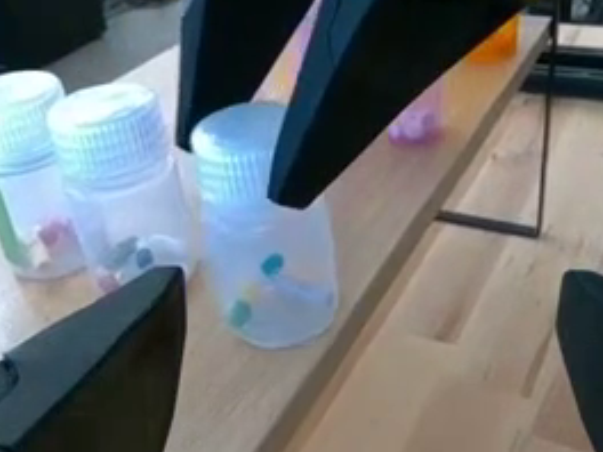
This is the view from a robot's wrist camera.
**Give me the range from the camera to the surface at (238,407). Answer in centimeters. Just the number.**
18.9

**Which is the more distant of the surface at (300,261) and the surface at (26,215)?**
surface at (26,215)

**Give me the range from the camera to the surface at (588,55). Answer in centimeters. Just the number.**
67.0

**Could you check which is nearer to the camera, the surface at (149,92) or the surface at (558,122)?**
surface at (149,92)

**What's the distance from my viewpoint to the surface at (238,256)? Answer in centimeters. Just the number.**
19.5

